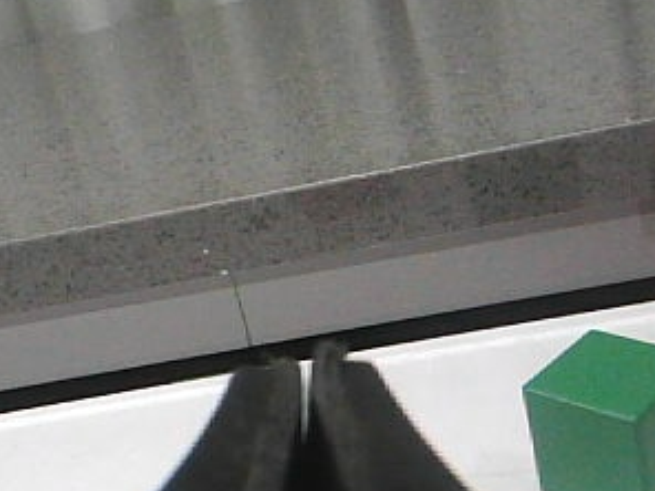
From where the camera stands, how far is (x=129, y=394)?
590mm

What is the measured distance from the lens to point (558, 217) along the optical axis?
1.781 feet

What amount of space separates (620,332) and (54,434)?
0.293m

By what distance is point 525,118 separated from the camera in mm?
561

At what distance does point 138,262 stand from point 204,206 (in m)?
0.048

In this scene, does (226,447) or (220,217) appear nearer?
(226,447)

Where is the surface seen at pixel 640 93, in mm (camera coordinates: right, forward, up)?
(160, 557, 78)

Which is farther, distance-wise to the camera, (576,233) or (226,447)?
(576,233)

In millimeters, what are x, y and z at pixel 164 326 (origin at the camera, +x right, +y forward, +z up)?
(-88, 586, -43)

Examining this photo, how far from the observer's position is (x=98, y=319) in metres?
0.573

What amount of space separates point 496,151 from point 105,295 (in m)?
0.216

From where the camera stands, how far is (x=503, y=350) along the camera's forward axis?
1.806 feet

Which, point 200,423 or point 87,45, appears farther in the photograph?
point 87,45

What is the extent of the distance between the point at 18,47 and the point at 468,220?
2.516ft

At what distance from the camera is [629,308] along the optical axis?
0.562m

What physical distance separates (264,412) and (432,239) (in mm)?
447

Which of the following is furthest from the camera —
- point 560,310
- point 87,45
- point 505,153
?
point 87,45

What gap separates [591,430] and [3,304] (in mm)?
319

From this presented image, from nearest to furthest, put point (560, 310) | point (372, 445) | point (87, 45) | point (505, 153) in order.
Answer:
1. point (372, 445)
2. point (505, 153)
3. point (560, 310)
4. point (87, 45)

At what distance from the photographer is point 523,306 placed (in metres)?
0.579

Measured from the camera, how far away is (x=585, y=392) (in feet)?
1.342

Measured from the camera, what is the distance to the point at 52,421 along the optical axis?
0.581m

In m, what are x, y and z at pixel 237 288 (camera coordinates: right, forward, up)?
(-0.047, 0.572, -0.023)
